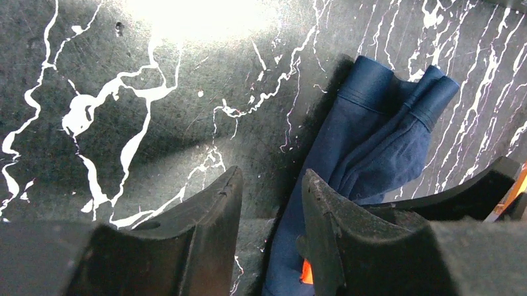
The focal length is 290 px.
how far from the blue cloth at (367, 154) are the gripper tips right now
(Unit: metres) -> Around 0.08 m to the blue cloth at (367, 154).
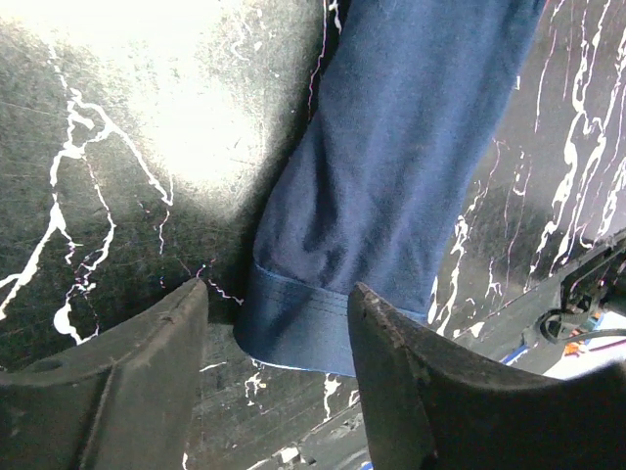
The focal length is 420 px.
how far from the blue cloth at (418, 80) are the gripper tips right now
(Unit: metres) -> Around 0.09 m to the blue cloth at (418, 80).
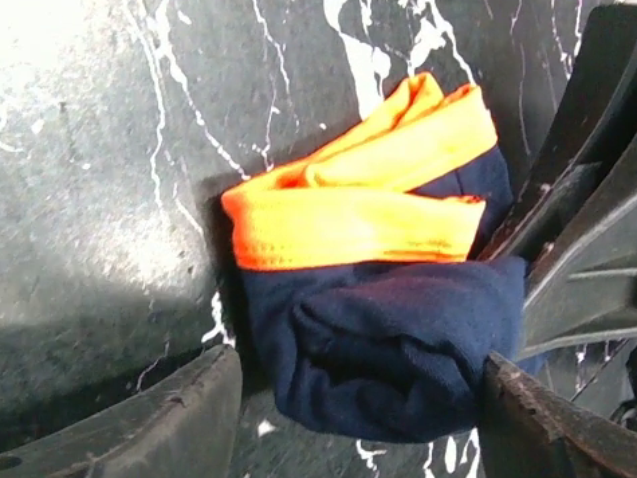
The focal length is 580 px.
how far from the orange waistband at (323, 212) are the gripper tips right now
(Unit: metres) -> Around 0.04 m to the orange waistband at (323, 212).
